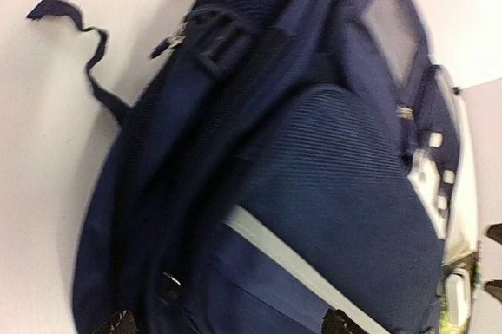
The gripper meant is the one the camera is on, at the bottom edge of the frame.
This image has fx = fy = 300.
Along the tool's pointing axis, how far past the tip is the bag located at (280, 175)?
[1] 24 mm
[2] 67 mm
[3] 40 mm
[2] 67 mm

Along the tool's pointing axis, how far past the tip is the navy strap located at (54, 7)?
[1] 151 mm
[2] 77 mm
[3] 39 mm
[1] 151 mm

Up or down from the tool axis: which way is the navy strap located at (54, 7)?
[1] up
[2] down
[1] up

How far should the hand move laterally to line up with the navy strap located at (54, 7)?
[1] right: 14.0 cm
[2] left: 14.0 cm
[2] left: 14.0 cm

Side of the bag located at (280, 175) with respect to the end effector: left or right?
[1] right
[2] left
[1] right

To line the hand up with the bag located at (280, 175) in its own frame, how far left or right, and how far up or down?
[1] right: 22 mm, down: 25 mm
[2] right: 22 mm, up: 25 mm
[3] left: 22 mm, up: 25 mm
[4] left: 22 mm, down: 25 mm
[2] right: 22 mm, up: 25 mm

